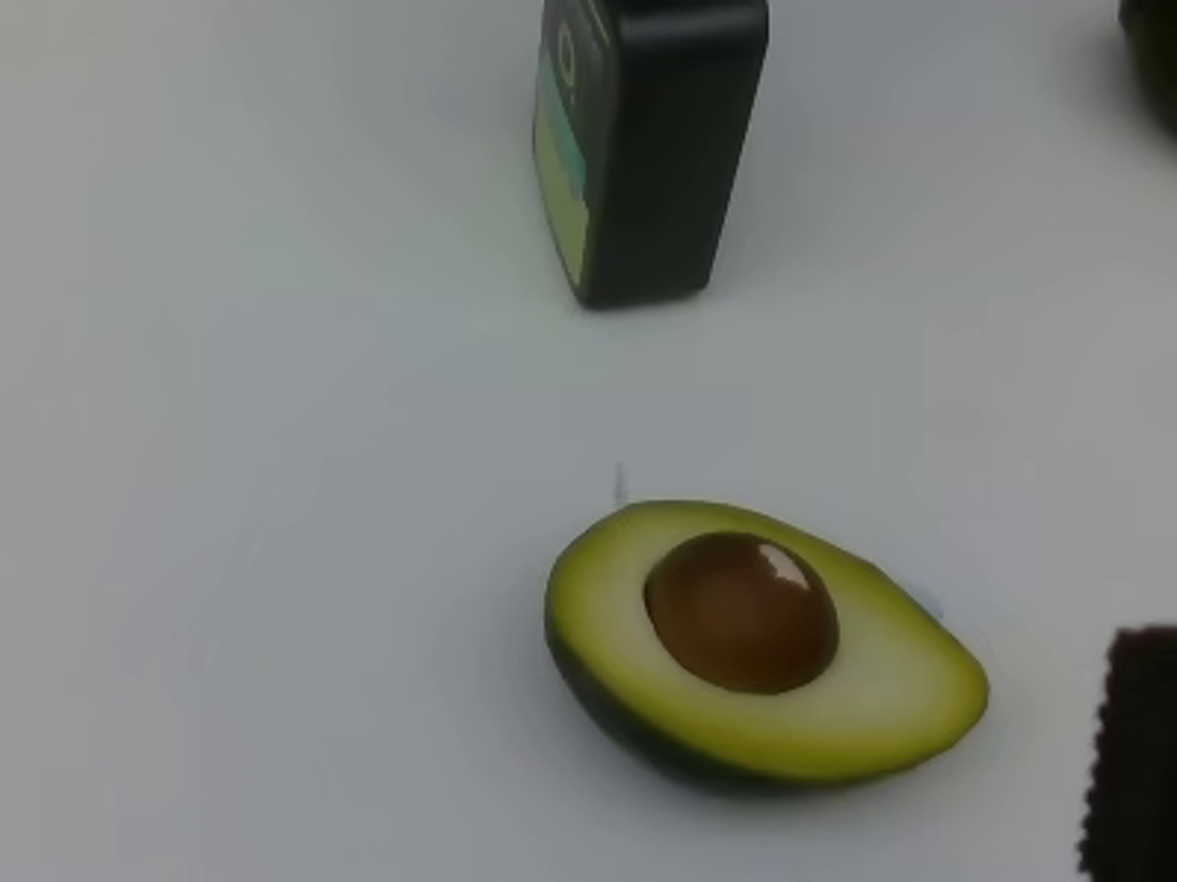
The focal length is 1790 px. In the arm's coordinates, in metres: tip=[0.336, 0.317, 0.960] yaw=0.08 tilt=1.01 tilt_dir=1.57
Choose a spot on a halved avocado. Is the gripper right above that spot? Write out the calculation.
Halved avocado: at (764, 640)
Spot straight below the gripper: below the image
Offset right in the image ≈ 0.078 m
Offset up in the image ≈ 0.093 m
Image right, in the arm's axes = (cos(yaw), sin(yaw)) = (cos(0.08), sin(0.08)) = (0.997, 0.080)
Image up, in the arm's axes = (-sin(yaw), cos(yaw)) = (-0.080, 0.997)
Move = offset right × image right + offset up × image up = 0.078 × (0.997, 0.080) + 0.093 × (-0.080, 0.997) = (0.070, 0.099) m
Goal = tip + move = (0.336, 0.317) + (0.070, 0.099) = (0.406, 0.416) m
Length of the move = √(0.070² + 0.099²) = 0.121 m
Lined up (within 0.02 m)? 0.121 ≥ 0.02, so no
